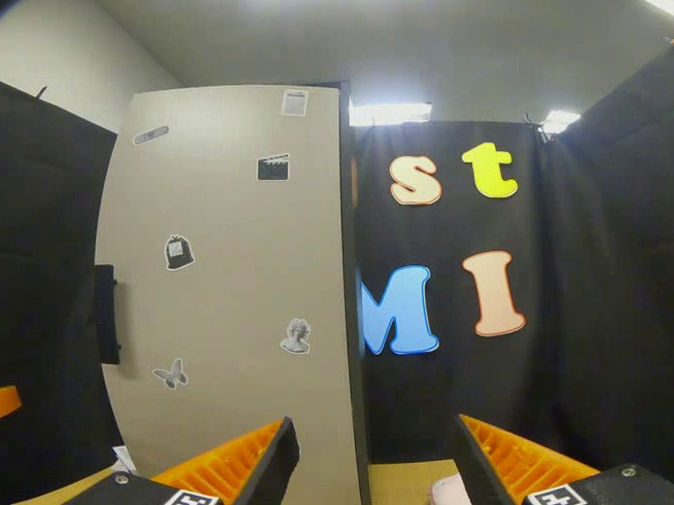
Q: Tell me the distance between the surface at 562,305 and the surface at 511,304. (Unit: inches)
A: 6.3 in
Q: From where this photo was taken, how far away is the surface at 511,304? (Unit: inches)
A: 33.8 in
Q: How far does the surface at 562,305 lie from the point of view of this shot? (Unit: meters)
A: 0.787 m
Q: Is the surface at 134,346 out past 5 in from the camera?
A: yes
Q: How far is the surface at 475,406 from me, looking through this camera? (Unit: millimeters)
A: 787 mm
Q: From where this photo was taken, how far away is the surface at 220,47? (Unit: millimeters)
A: 1663 mm
